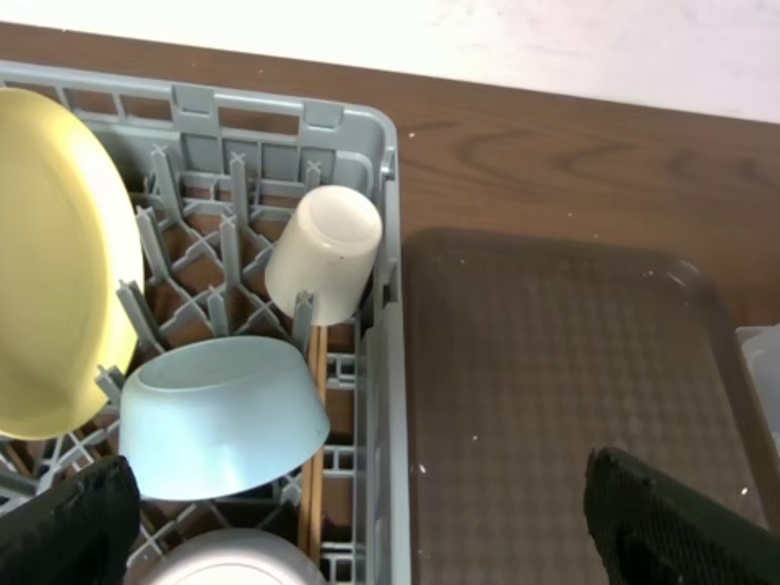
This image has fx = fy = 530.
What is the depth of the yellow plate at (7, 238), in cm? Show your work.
Actual span ≈ 17.0 cm
Edge pixels: (8, 90), (8, 434)
Span in the image = 434 - 90 = 344 px
Distance from the camera = focal length × actual span / span in the image = 530 × 17.0 / 344 = 26.2 cm
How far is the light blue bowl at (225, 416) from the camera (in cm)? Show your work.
Actual span ≈ 10.3 cm
Edge pixels: (121, 449), (314, 385)
Span in the image = √((314 - 121)² + (449 - 385)²) = 203 px
Distance from the camera = focal length × actual span / span in the image = 530 × 10.3 / 203 = 26.9 cm
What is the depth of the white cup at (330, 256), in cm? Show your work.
Actual span ≈ 6.2 cm
Edge pixels: (282, 237), (369, 272)
Span in the image = √((369 - 282)² + (272 - 237)²) = 94 px
Distance from the camera = focal length × actual span / span in the image = 530 × 6.2 / 94 = 35.0 cm
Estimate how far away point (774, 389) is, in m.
0.448
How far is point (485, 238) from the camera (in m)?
0.472
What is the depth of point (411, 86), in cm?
56.6
